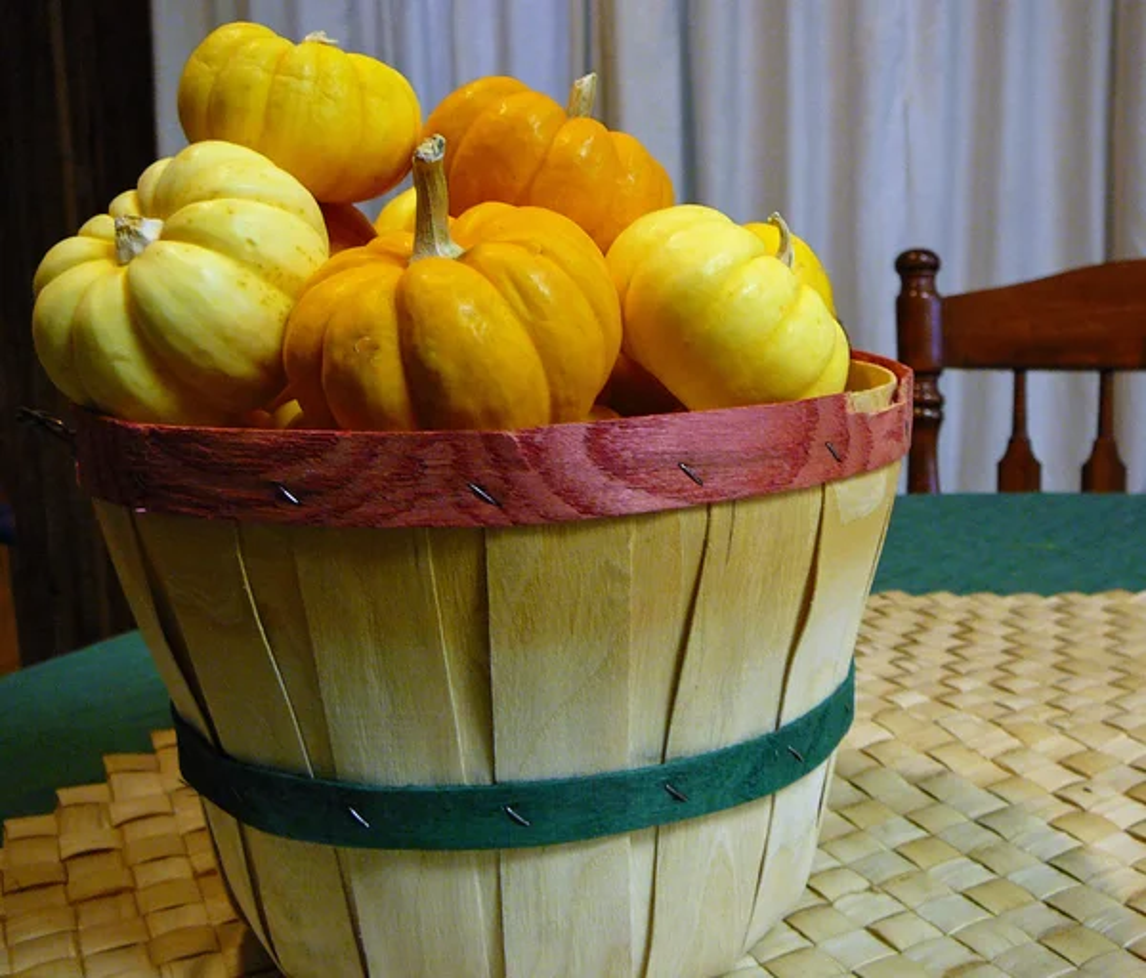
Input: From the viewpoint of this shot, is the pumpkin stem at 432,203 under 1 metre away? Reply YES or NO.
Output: YES
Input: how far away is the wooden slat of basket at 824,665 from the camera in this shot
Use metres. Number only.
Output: 0.544
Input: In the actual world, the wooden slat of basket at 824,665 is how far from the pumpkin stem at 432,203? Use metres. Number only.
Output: 0.184
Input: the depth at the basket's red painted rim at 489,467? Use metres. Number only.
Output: 0.456
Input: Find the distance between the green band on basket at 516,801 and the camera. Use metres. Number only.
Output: 0.491
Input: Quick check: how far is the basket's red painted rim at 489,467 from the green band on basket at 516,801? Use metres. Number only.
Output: 0.099
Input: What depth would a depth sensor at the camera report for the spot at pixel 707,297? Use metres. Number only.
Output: 0.507
